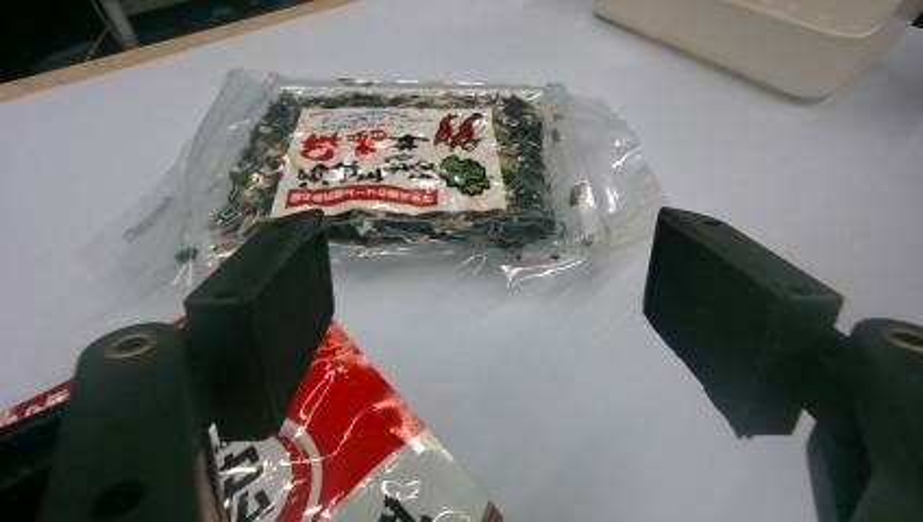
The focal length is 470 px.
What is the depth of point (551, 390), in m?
0.194
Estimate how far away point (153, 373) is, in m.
0.065
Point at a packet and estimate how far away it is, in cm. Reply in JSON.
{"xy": [490, 172], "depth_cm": 25.8}
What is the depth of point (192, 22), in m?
1.774
